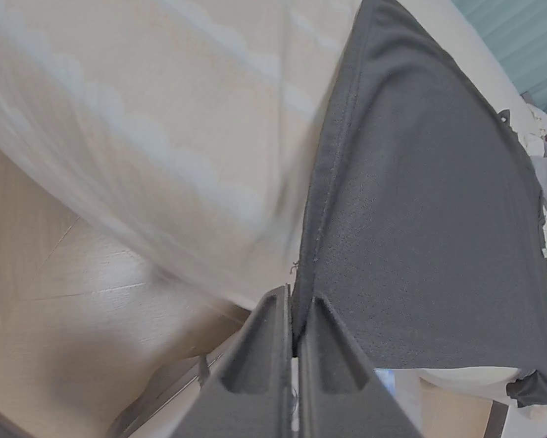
depth reading for the spot at (256, 262) (mm):
157
distance camera to the spot at (375, 101) (mm):
171
the spot at (328, 82) camera depth (mm):
161
